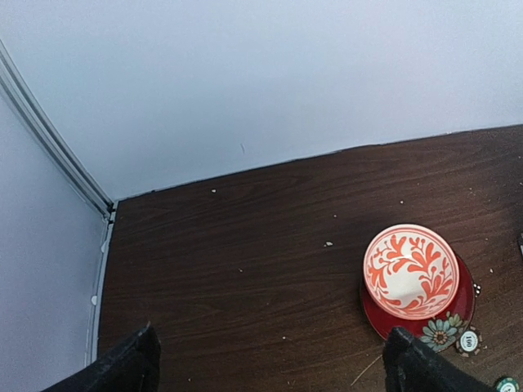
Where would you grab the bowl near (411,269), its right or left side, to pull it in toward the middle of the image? left
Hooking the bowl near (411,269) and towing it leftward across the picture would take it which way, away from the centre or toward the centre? toward the centre
